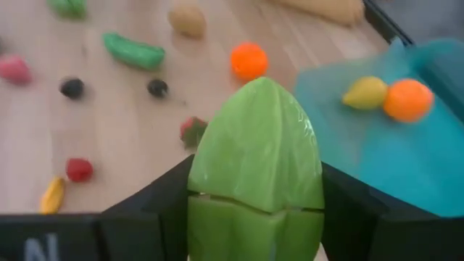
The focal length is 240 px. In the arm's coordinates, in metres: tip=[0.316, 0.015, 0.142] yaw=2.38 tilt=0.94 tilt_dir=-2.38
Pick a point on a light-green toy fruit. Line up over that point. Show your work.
Light-green toy fruit: pixel (255, 155)
Where the gripper would land: (253, 168)
Gap right in the image ≈ -0.004 m
Gap up in the image ≈ -0.008 m (measured parallel to the ground, though from here the point appears above the landing spot)
Image right, in the arm's axes = (cos(yaw), sin(yaw)) = (cos(2.38), sin(2.38)) = (-0.724, 0.690)
Image up, in the arm's axes = (-sin(yaw), cos(yaw)) = (-0.690, -0.724)
Move = gap right × image right + gap up × image up = -0.004 × (-0.724, 0.690) + (-0.008) × (-0.690, -0.724) = (0.008, 0.003) m
Target = tip + move = (0.316, 0.015) + (0.008, 0.003) = (0.324, 0.018) m
Distance to move = √(0.008² + 0.003²) = 0.009 m
Lined up already (within 0.02 m)? 0.009 < 0.02, so yes
